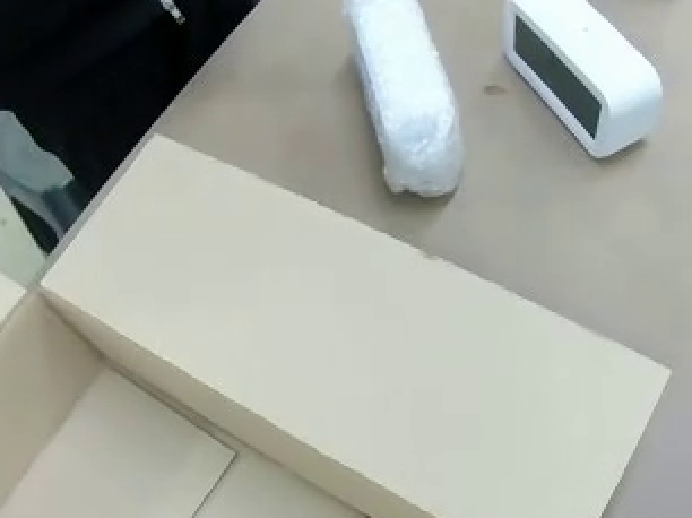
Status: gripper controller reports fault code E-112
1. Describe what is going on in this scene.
A large open box takes up the lower part of the view, with one of its sides folded out over a plain tabletop. Beyond it are a long wrapped item and a small device with a dark screen. Something black with a zipper is at the upper left.
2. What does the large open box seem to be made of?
Cardboard, by the look of it
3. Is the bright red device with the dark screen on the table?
It's on the table, but it's white.
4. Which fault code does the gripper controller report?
The gripper controller reports fault code E-112.
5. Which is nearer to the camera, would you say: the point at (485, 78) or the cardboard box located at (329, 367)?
The cardboard box located at (329, 367).
